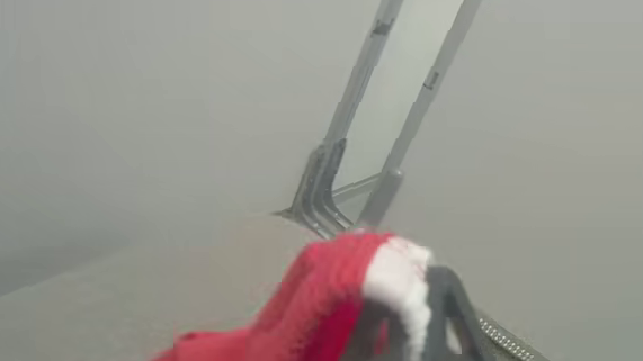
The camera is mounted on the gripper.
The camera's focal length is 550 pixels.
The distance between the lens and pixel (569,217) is 70.6 cm.
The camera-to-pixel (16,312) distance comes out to 39.9 cm.
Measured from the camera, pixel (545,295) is 75.5 cm away.
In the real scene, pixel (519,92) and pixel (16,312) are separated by 59.4 cm, point to point.
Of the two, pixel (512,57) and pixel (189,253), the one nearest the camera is pixel (189,253).
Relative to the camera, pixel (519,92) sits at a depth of 71.1 cm.
